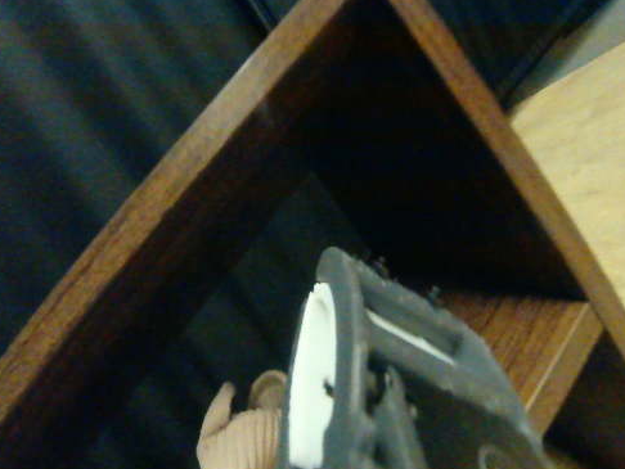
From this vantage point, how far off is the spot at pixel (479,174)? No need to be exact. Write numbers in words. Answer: six inches
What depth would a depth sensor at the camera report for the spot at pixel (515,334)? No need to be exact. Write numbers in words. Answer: seven inches
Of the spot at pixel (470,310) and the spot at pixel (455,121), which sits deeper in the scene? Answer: the spot at pixel (470,310)
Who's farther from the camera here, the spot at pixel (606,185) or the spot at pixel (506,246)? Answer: the spot at pixel (606,185)
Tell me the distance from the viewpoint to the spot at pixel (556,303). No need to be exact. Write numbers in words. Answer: six inches
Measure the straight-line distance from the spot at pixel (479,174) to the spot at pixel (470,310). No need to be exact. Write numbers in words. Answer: three inches
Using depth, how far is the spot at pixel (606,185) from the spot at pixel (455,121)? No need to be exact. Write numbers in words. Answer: twelve inches
